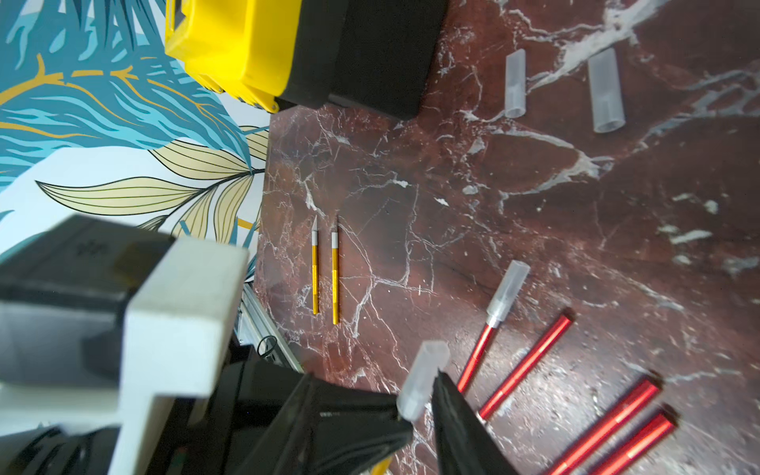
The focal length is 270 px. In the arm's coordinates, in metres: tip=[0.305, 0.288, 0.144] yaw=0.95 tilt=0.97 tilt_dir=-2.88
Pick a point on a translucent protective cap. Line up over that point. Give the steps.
Translucent protective cap: pixel (518, 269)
Going straight down, the gripper lands at: (521, 326)
Error right in the picture ~ 0.001 m
Error up in the picture ~ 0.036 m
Picture right, in the arm's axes = (cos(yaw), sin(yaw)) = (cos(0.95), sin(0.95)) = (0.582, 0.813)
Picture up, in the arm's axes = (-sin(yaw), cos(yaw)) = (-0.813, 0.582)
Move = error right * picture right + error up * picture up = 0.001 * (0.582, 0.813) + 0.036 * (-0.813, 0.582) = (-0.029, 0.022) m
Goal = tip + move = (0.305, 0.288) + (-0.029, 0.022) = (0.276, 0.310) m
Length of the move = sqrt((-0.029)**2 + 0.022**2) = 0.036 m
Lined up to begin with (within 0.02 m)? 0.036 >= 0.02, so no
